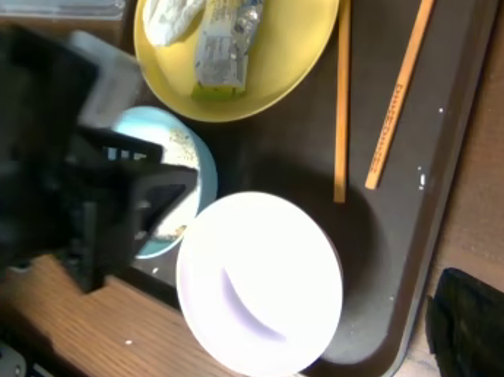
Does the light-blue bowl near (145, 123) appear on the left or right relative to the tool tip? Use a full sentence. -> In the photo, the light-blue bowl is found to the left of the gripper.
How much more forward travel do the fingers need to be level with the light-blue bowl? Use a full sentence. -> In the pointing direction, the distance still to close between the jaws and the light-blue bowl is 29.8 cm.
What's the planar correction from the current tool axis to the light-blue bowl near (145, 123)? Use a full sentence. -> In the gripper's own frame, pointing the fingers straight at the light-blue bowl near (145, 123) calls for a shift of 3.8 cm to the left and 8.2 cm down.
